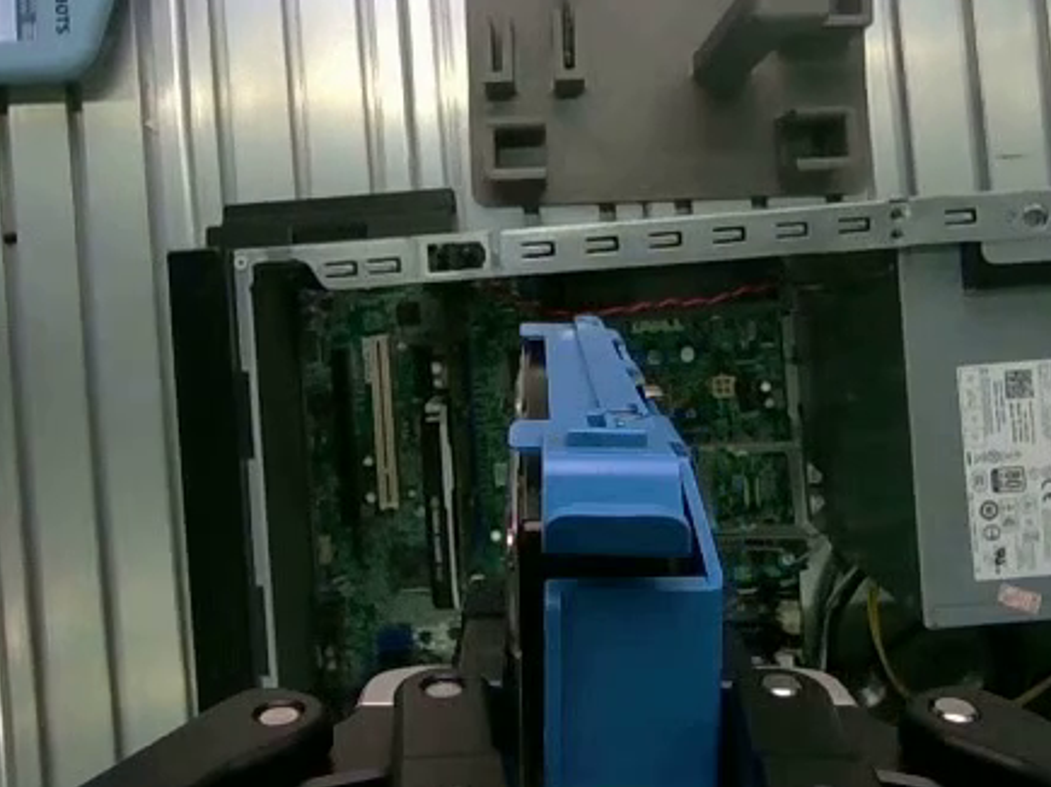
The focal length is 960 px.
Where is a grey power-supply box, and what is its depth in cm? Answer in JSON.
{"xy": [970, 382], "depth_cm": 34.5}
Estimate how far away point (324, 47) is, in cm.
51.2
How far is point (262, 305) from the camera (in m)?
0.359
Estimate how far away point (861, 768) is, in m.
0.095
